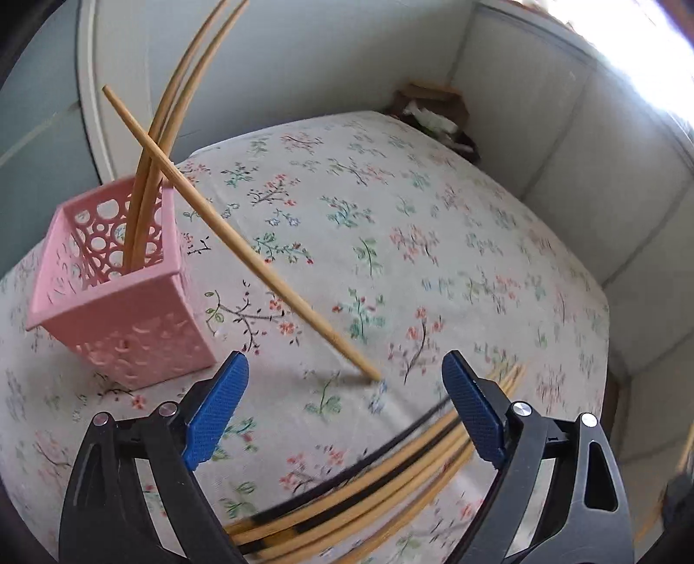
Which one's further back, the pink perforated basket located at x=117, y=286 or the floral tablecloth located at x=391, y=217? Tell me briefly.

Probably the floral tablecloth.

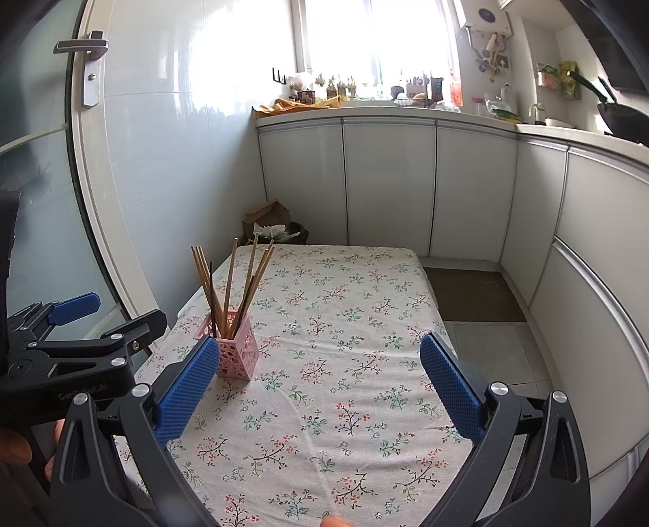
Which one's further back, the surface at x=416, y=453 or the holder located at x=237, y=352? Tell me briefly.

Probably the holder located at x=237, y=352.

